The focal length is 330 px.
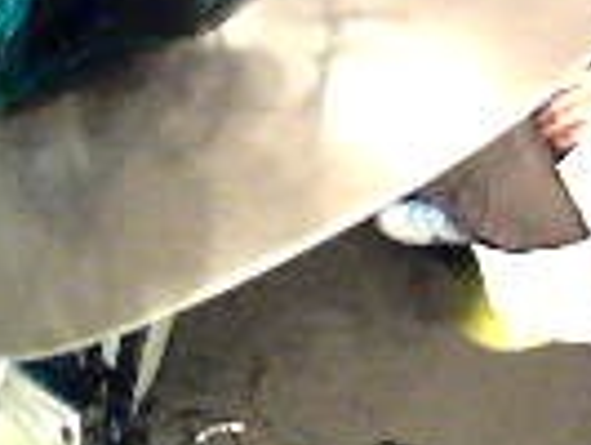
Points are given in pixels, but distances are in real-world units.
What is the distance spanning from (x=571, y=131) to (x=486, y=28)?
28.9 cm

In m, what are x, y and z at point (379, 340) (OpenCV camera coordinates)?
(0.228, 0.348, 0.949)

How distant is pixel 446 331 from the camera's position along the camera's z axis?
0.93m

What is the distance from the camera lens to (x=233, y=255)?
143 millimetres

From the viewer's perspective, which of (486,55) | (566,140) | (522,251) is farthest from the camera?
(522,251)

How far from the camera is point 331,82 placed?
0.428 ft

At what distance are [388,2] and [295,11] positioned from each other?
0.121ft

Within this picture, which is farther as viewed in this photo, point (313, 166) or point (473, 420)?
point (473, 420)

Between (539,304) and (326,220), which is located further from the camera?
(539,304)

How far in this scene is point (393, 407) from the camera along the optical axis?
0.99 m

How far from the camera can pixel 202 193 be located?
0.14 m

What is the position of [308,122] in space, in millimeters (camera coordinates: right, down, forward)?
(3, -38, 133)

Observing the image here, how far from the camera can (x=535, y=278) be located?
353 millimetres

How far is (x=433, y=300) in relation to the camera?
91.9cm

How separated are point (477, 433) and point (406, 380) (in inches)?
17.63

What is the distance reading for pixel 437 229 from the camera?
67.7 cm

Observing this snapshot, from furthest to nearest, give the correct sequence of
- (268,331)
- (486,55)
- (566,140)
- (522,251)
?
(268,331) → (522,251) → (566,140) → (486,55)

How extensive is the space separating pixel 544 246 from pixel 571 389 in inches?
49.11

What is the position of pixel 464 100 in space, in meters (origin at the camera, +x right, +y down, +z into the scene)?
(0.066, -0.055, 0.127)

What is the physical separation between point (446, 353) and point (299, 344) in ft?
1.52

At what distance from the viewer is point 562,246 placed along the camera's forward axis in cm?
31.4

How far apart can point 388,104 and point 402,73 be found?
0.01 metres

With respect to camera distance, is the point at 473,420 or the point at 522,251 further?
the point at 473,420
